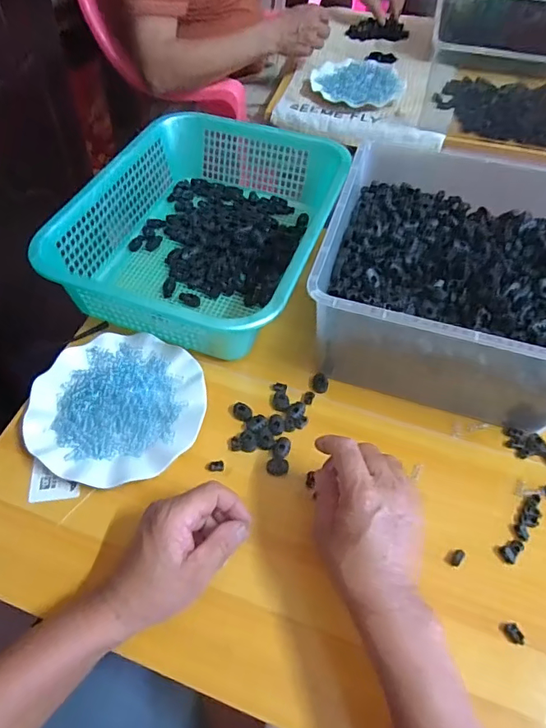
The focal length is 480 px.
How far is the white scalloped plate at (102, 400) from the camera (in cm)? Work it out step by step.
Opposite edges: (23, 412), (206, 412)
Physical size ≈ 19.5 cm
Apparent size = 206 - 23 = 183 px
Depth = focal length · physical size / apparent size = 480 · 19.5 / 183 = 51.1 cm
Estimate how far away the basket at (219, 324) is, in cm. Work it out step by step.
Opposite edges: (38, 229), (283, 311)
Physical size ≈ 34.5 cm
Apparent size = √((283 - 38)² + (311 - 229)²) = 258 px
Depth = focal length · physical size / apparent size = 480 · 34.5 / 258 = 64.2 cm
